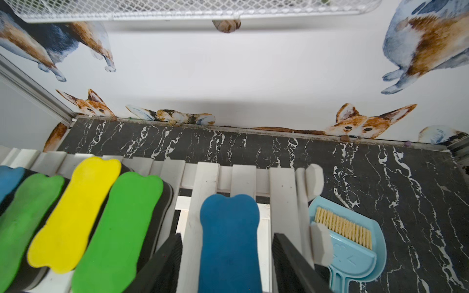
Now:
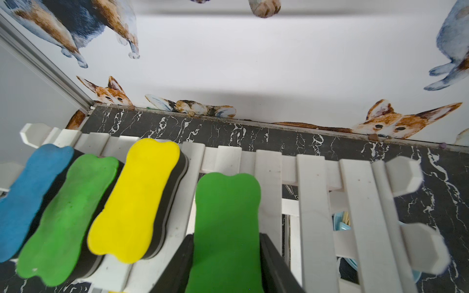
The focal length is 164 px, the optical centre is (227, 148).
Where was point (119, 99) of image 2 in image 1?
[101, 110]
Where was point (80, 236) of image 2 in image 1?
[21, 251]
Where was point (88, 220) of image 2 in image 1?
[30, 236]
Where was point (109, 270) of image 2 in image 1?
[53, 281]
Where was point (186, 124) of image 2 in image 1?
[167, 132]
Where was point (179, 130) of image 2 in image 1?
[160, 139]
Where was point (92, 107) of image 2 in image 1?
[74, 119]
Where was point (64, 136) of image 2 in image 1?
[22, 156]
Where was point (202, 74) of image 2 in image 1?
[178, 85]
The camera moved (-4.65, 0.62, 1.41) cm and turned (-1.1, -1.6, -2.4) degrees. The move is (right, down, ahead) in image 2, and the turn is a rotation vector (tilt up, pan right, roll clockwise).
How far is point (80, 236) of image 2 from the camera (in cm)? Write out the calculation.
In image 1: (21, 251)
Lens distortion: small, but non-square pixels can throw off triangulation
Estimated depth ≈ 9.6 cm
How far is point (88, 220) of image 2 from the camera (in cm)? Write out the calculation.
In image 1: (30, 236)
Lens distortion: small, but non-square pixels can throw off triangulation
Estimated depth ≈ 10.0 cm
